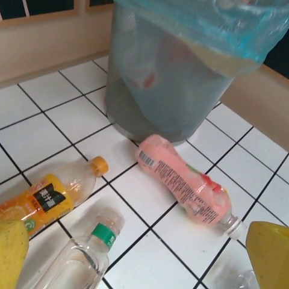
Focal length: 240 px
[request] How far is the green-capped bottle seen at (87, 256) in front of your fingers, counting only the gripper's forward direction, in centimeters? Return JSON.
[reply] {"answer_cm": 15.4}
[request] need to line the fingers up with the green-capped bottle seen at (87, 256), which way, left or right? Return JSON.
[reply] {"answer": "left"}
